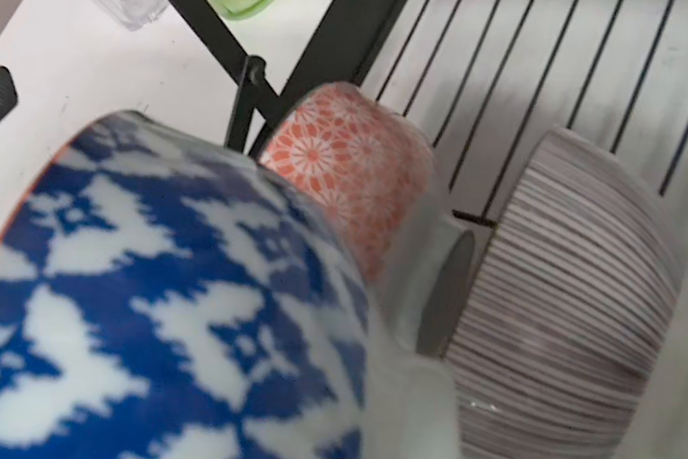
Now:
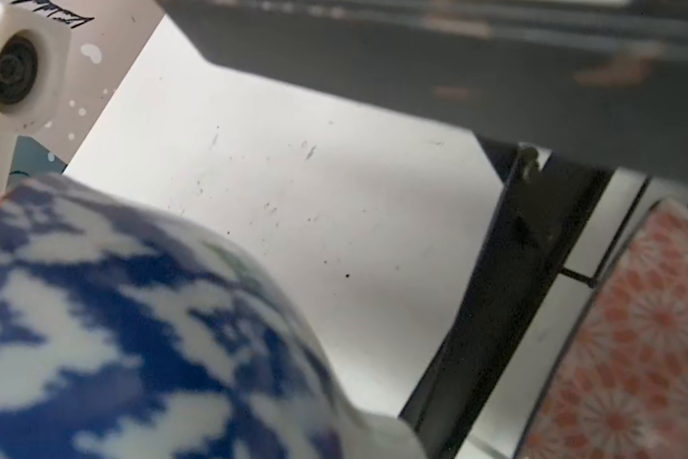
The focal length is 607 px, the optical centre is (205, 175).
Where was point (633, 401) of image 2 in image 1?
hidden
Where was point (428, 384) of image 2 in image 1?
hidden
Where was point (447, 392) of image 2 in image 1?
hidden
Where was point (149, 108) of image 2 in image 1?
hidden
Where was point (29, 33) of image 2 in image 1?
moved
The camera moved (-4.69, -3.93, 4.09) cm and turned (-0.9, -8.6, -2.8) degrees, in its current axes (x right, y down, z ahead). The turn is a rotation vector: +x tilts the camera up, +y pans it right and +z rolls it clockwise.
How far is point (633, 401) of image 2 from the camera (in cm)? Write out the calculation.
Same point in image 1: hidden, so can't triangulate
Depth by eye ~ 14.2 cm
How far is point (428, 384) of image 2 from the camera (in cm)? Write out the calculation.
Same point in image 1: hidden, so can't triangulate
Depth by eye ~ 21.5 cm
